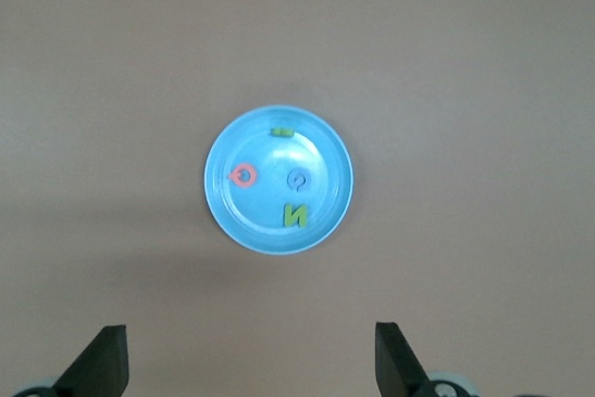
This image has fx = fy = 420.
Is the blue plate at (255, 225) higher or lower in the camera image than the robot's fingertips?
Higher.
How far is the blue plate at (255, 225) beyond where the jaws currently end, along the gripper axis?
Around 411 mm.
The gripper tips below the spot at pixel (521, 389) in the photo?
No.
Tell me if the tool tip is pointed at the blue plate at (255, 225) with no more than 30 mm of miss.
No.
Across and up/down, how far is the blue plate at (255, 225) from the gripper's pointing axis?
18 mm to the left and 53 mm down.
